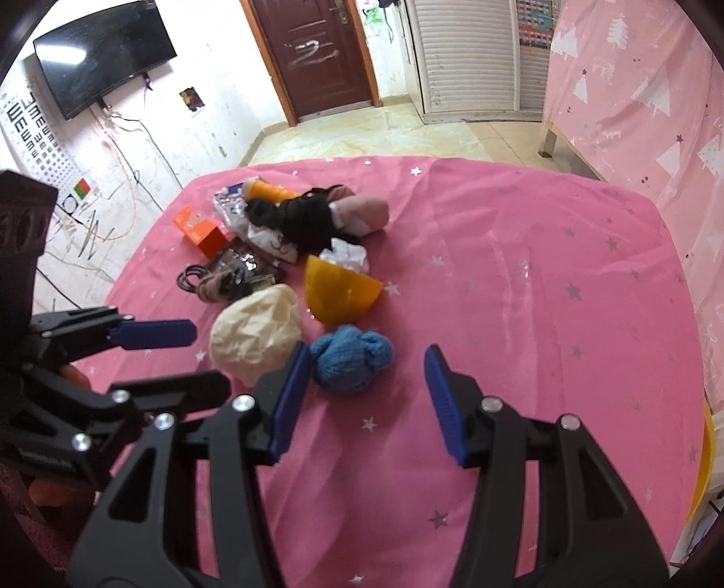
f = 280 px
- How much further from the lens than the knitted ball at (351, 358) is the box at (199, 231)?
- 9.0 centimeters
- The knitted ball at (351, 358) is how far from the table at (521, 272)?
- 11.3 centimeters
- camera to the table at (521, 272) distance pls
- 15.1 centimeters
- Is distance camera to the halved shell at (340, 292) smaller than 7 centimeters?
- No
